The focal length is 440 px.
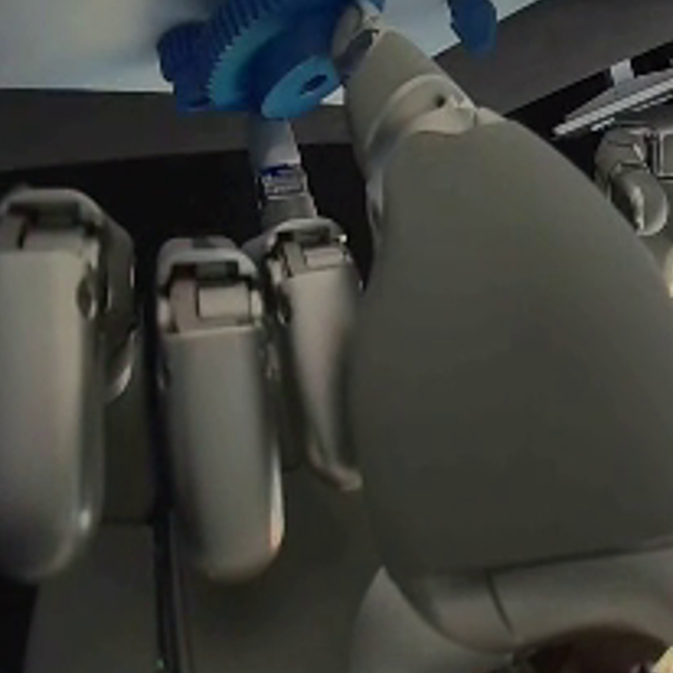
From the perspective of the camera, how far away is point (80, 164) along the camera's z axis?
0.240m

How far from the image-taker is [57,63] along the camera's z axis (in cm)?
12.3

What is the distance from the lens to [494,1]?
182mm

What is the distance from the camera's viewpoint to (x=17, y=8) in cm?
8.9
